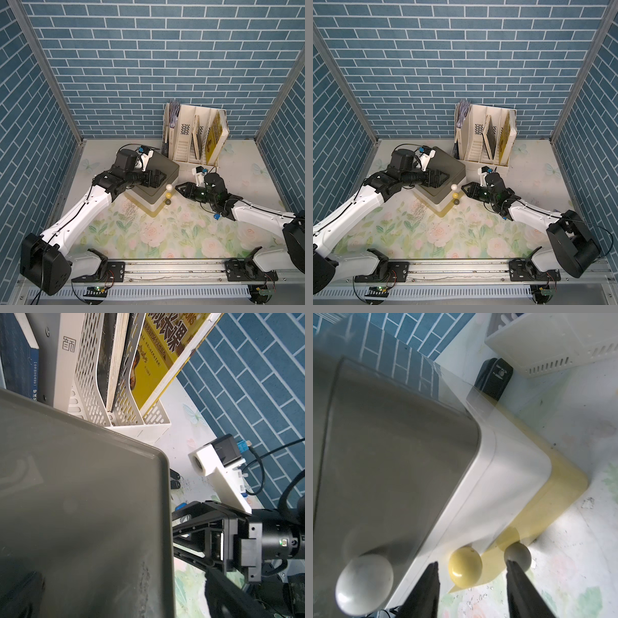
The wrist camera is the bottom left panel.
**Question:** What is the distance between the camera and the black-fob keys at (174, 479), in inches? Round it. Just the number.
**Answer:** 19

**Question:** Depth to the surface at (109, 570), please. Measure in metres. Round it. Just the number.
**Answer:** 0.11

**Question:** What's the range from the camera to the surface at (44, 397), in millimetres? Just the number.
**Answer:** 241

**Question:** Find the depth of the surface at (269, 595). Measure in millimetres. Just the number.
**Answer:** 436

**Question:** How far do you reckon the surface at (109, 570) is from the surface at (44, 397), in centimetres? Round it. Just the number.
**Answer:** 25

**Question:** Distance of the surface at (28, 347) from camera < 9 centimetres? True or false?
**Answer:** false

